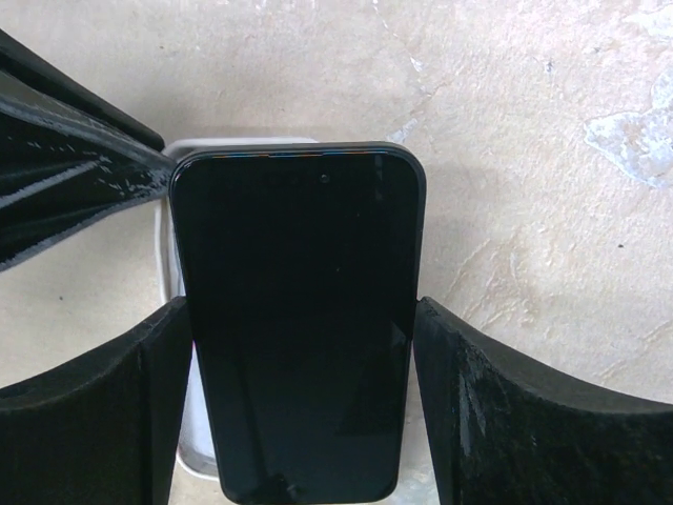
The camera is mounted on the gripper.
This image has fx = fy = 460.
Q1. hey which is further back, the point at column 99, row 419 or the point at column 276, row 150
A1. It's the point at column 276, row 150.

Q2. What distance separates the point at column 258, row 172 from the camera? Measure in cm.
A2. The depth is 12.3 cm.

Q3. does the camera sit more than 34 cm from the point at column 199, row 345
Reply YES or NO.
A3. NO

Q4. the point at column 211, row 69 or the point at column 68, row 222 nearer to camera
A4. Going with the point at column 68, row 222.

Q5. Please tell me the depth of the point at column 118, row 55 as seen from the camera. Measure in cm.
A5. Depth: 19.4 cm.

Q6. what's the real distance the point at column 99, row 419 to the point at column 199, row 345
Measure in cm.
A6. That's roughly 6.6 cm.

